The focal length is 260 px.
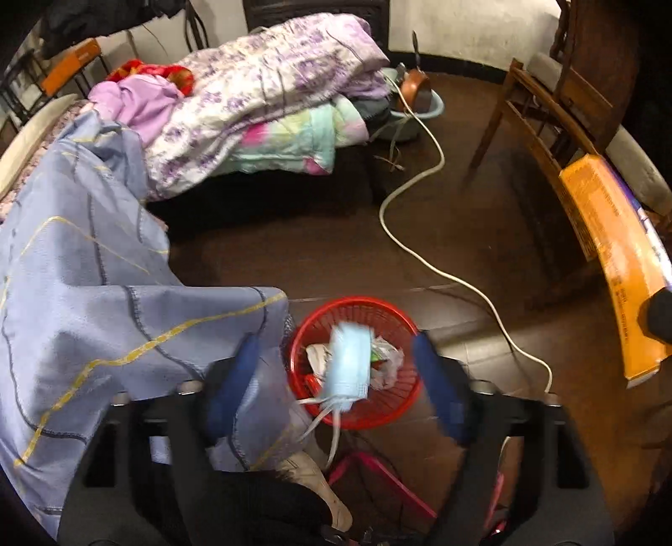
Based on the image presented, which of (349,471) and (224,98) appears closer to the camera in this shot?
(224,98)

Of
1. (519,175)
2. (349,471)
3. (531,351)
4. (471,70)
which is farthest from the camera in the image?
(471,70)

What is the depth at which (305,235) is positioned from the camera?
66.7 cm

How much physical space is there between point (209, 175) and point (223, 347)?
39.1cm

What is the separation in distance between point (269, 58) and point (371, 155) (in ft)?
1.582

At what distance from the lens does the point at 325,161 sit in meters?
0.472

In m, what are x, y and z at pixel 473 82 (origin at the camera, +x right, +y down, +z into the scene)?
(0.827, -1.130, 1.100)

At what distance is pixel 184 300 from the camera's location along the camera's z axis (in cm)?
17.9

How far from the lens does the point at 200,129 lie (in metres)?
0.378

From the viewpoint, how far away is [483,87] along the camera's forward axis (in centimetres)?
107.5

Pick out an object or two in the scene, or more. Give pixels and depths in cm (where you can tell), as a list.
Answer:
- red basket [384,402]: 41.0 cm
- blue bedsheet [105,303]

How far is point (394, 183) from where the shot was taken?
731mm

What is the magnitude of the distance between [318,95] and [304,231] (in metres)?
0.356

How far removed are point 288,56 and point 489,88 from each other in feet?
4.724

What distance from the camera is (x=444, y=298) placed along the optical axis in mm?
586

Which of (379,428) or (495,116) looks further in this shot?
(495,116)

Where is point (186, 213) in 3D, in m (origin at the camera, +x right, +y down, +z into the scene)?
(-0.481, -0.175, 0.716)

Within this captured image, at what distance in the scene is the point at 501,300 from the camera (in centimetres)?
57.3
